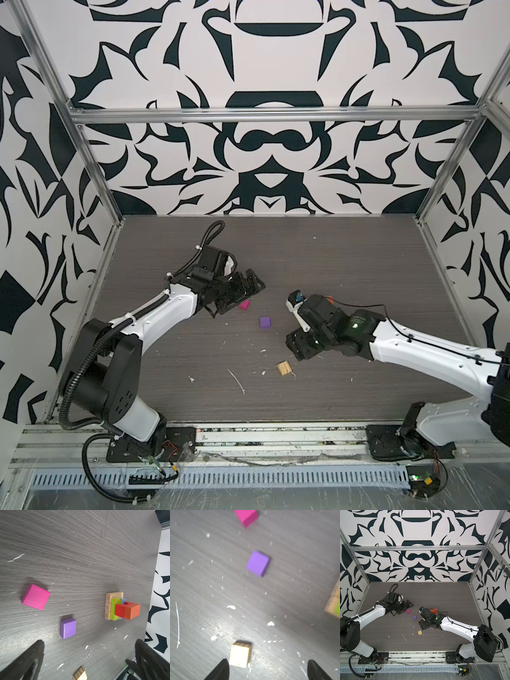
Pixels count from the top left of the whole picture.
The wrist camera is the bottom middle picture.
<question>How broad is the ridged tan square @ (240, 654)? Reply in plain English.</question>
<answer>The real-world width of the ridged tan square @ (240, 654) is close to 3.2 cm.</answer>
